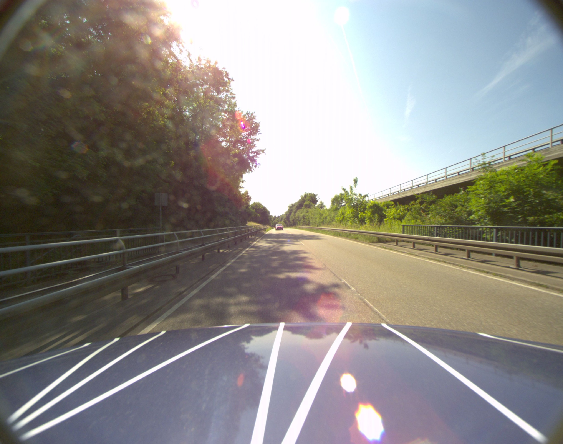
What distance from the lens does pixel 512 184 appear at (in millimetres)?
6866

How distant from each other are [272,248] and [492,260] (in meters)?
9.53

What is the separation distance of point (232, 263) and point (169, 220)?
11377 millimetres

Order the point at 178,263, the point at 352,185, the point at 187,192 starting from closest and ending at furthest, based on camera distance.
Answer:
the point at 178,263, the point at 187,192, the point at 352,185

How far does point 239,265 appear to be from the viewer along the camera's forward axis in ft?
25.5

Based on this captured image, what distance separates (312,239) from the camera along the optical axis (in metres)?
17.1

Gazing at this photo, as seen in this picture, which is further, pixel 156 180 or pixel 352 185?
pixel 352 185

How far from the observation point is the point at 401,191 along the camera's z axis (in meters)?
24.6

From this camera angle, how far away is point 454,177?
16.8 metres

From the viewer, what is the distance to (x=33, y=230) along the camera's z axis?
8.50 m

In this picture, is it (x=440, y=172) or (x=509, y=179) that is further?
(x=440, y=172)

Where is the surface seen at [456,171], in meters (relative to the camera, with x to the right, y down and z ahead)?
(14.82, -4.51, 16.87)

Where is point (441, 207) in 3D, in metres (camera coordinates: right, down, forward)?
(7.53, -0.78, 9.36)

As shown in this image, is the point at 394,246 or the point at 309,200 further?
the point at 309,200

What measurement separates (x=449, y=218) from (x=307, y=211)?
50.1 meters

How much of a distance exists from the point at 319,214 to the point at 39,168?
36805mm

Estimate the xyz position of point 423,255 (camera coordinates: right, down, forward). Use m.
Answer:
(5.50, 1.23, 7.71)

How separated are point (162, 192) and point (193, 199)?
3139 mm

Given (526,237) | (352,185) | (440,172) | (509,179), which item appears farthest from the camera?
(352,185)

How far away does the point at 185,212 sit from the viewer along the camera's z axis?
18201mm

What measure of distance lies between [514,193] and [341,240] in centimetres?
910

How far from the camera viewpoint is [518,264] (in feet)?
17.3

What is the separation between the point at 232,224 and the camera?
94.7 feet
